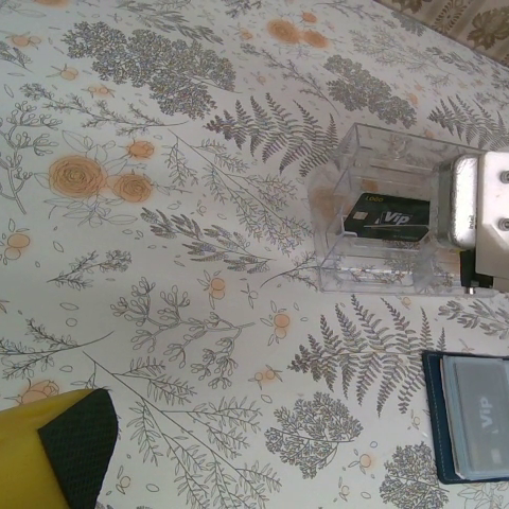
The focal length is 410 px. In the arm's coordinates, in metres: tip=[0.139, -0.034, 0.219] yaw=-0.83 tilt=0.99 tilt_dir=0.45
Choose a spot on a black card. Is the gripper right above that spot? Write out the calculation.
Black card: at (380, 216)
Spot straight below the gripper: (186, 449)
Error right in the image ≈ 0.130 m
Error up in the image ≈ 0.174 m
Image right, in the arm's axes = (cos(yaw), sin(yaw)) = (cos(-0.83), sin(-0.83)) = (0.675, -0.738)
Image up, in the arm's axes = (-sin(yaw), cos(yaw)) = (0.738, 0.675)
Move = error right · image right + error up · image up = 0.130 · (0.675, -0.738) + 0.174 · (0.738, 0.675) = (0.216, 0.022) m
Goal = tip + move = (0.139, -0.034) + (0.216, 0.022) = (0.355, -0.012) m
Distance to move = √(0.216² + 0.022²) = 0.217 m
Lined up (within 0.02 m)? 0.217 ≥ 0.02, so no
